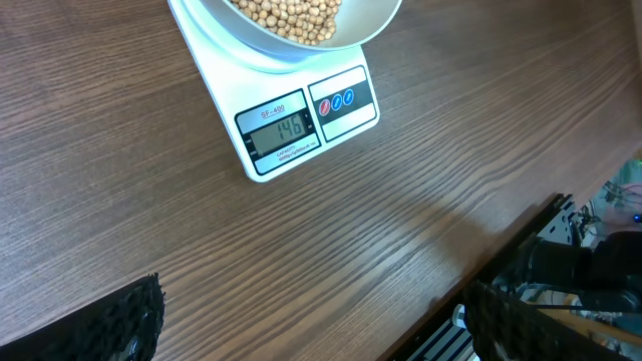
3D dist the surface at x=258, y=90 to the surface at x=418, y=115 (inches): 8
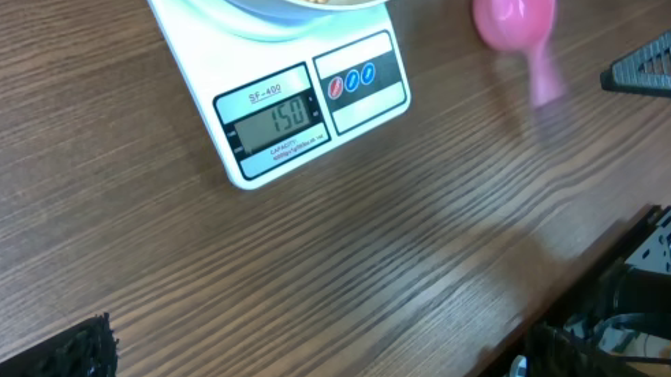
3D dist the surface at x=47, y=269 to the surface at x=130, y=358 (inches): 3
